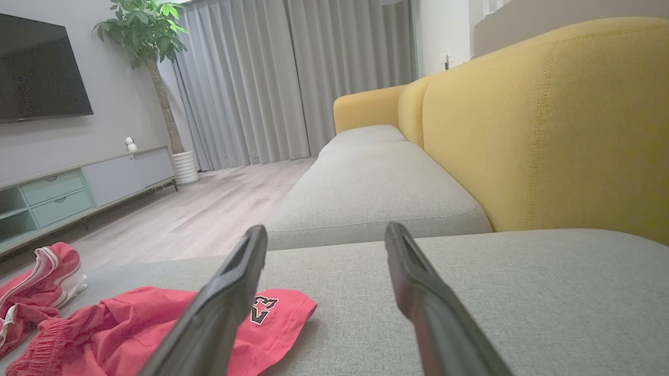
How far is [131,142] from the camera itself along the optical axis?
2.981m

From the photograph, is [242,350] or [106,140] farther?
[106,140]

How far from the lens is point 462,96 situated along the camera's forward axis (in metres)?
0.918

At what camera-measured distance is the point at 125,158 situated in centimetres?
247.2

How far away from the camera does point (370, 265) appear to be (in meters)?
0.407

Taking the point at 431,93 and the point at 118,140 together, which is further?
the point at 118,140

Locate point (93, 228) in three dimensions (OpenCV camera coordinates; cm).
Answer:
(-189.8, 31.7, 217.9)

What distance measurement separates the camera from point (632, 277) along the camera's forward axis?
0.320 metres

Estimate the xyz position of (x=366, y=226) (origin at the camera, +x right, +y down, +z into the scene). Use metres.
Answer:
(0.073, 0.091, 0.679)

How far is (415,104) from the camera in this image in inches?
67.96

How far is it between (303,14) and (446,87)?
3.095 metres

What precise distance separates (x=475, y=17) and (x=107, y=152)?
3.199 metres

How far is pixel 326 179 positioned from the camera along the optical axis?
100.7cm

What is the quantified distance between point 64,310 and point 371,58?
379.9 centimetres

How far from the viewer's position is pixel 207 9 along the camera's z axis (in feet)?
12.112

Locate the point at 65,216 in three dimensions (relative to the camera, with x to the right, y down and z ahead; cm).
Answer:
(-186.7, 19.5, 189.9)

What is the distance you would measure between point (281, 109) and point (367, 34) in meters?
1.370

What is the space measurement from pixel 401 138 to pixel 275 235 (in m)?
1.391

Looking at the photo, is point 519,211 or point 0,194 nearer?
point 519,211

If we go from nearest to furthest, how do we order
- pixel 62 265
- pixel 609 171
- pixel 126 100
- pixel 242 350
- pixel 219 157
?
pixel 242 350 < pixel 62 265 < pixel 609 171 < pixel 126 100 < pixel 219 157

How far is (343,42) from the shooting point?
3653 mm

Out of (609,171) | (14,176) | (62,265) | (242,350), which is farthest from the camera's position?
(14,176)

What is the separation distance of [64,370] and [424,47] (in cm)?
343.5
